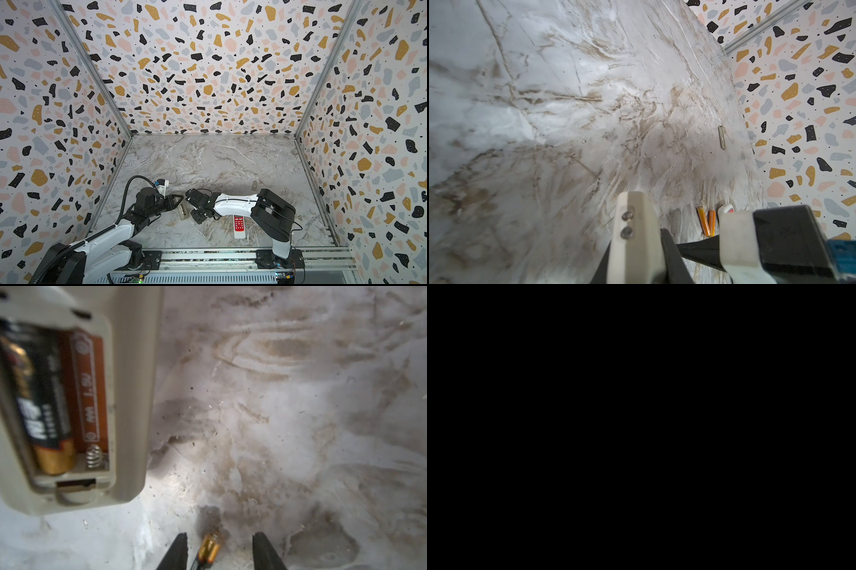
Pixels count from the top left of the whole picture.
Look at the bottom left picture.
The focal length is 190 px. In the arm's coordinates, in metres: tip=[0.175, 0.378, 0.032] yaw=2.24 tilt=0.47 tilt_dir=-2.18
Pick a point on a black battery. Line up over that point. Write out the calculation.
Black battery: at (203, 563)
Going straight down, the gripper lands at: (221, 528)
Gap right in the image ≈ -0.009 m
Gap up in the image ≈ -0.017 m
Image right, in the arm's axes = (cos(yaw), sin(yaw)) = (cos(2.24), sin(2.24)) = (-0.620, 0.784)
Image up, in the arm's axes = (-sin(yaw), cos(yaw)) = (-0.784, -0.620)
Move = gap right × image right + gap up × image up = -0.009 × (-0.620, 0.784) + (-0.017) × (-0.784, -0.620) = (0.019, 0.003) m
New position = tip + move = (0.175, 0.378) + (0.019, 0.003) = (0.194, 0.381) m
Distance to move = √(0.019² + 0.003²) = 0.019 m
Lined up to begin with (within 0.02 m)? 0.019 < 0.02, so yes
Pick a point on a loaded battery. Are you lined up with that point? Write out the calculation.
Loaded battery: at (38, 401)
Going straight down, the gripper lands at: (221, 528)
Gap right in the image ≈ -0.042 m
Gap up in the image ≈ 0.060 m
Image right, in the arm's axes = (cos(yaw), sin(yaw)) = (cos(2.24), sin(2.24)) = (-0.620, 0.784)
Image up, in the arm's axes = (-sin(yaw), cos(yaw)) = (-0.784, -0.620)
Move = gap right × image right + gap up × image up = -0.042 × (-0.620, 0.784) + 0.060 × (-0.784, -0.620) = (-0.021, -0.070) m
New position = tip + move = (0.175, 0.378) + (-0.021, -0.070) = (0.154, 0.308) m
Distance to move = √((-0.021)² + (-0.070)²) = 0.073 m
Lined up (within 0.02 m)? 0.073 ≥ 0.02, so no
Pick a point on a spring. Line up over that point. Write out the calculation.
Spring: at (94, 456)
Going straight down, the gripper lands at: (221, 528)
Gap right in the image ≈ -0.041 m
Gap up in the image ≈ 0.044 m
Image right, in the arm's axes = (cos(yaw), sin(yaw)) = (cos(2.24), sin(2.24)) = (-0.620, 0.784)
Image up, in the arm's axes = (-sin(yaw), cos(yaw)) = (-0.784, -0.620)
Move = gap right × image right + gap up × image up = -0.041 × (-0.620, 0.784) + 0.044 × (-0.784, -0.620) = (-0.009, -0.059) m
New position = tip + move = (0.175, 0.378) + (-0.009, -0.059) = (0.166, 0.319) m
Distance to move = √((-0.009)² + (-0.059)²) = 0.060 m
Lined up to begin with (within 0.02 m)? 0.060 ≥ 0.02, so no
